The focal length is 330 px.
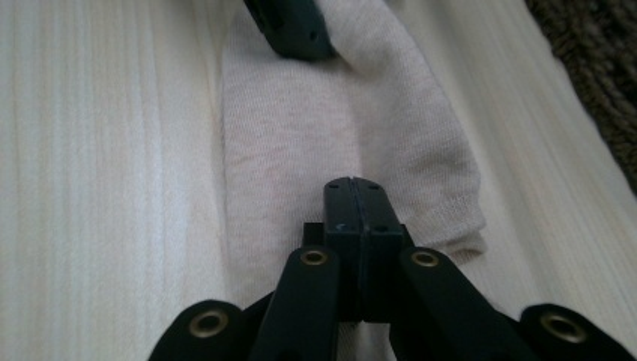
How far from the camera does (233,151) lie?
118mm

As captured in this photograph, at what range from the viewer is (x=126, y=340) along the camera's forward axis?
9.8 centimetres

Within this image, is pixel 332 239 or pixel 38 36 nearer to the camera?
pixel 332 239

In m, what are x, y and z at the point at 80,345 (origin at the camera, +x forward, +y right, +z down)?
(0.096, -0.071, 0.049)

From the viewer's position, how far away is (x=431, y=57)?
5.61 inches

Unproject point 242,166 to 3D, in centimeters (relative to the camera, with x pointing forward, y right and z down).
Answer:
(11.6, -2.7, -0.5)

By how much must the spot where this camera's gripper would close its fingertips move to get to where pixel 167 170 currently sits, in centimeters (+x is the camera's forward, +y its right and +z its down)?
(0.3, -6.2, -1.0)

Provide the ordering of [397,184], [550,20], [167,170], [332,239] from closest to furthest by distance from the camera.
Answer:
1. [332,239]
2. [397,184]
3. [167,170]
4. [550,20]

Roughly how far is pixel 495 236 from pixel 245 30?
12.7 cm

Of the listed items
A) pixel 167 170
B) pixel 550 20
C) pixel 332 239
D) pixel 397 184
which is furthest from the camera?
pixel 550 20

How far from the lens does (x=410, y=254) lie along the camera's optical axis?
0.217ft

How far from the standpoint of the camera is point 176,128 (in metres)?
0.121

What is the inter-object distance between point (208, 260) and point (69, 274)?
0.140 ft

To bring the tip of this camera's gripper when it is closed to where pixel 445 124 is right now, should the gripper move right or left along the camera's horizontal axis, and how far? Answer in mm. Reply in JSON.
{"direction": "right", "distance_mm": 26}

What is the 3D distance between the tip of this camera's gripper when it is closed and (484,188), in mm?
56

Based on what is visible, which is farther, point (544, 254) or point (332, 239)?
point (544, 254)

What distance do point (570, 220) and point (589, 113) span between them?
50mm

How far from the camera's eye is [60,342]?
0.096 metres

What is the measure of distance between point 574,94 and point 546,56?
2.1 centimetres

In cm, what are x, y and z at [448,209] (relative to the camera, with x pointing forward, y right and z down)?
(8.7, 3.5, 0.8)

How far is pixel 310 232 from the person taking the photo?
0.083 meters

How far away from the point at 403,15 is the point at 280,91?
0.080m

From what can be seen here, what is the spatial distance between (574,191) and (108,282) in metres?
0.171

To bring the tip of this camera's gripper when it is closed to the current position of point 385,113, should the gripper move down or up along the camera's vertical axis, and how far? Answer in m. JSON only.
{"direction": "up", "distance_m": 0.027}

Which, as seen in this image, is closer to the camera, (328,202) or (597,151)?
(328,202)

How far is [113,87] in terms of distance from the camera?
12.4 cm

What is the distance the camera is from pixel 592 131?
0.137 metres
